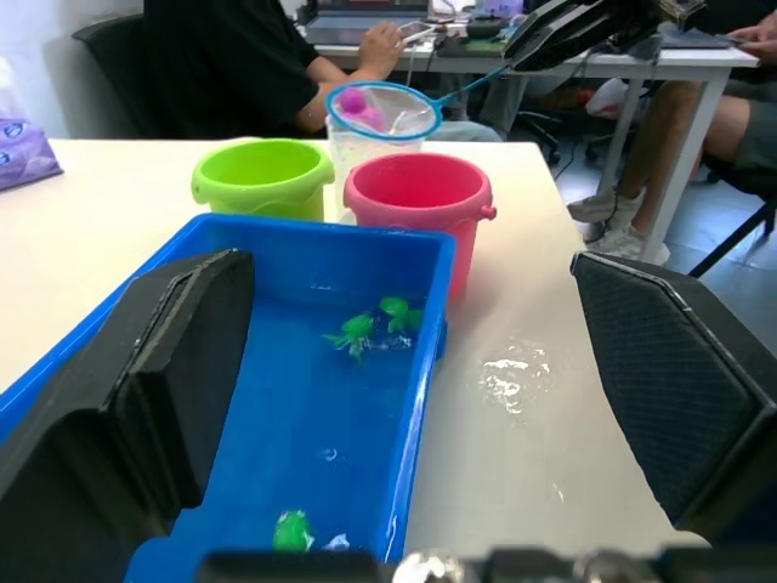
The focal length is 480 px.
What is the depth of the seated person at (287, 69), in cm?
96.8
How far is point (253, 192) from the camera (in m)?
0.367
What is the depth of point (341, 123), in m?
0.440
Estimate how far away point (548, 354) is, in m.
0.345
